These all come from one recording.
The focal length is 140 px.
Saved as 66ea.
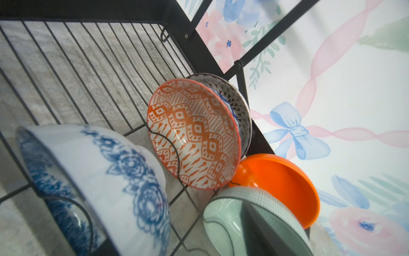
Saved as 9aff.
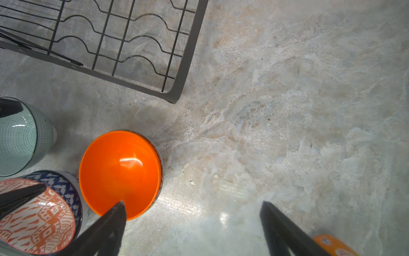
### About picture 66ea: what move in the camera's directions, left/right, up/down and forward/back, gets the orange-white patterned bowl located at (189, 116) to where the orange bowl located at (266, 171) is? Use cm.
right 10.8; down 7.2; forward 2.0

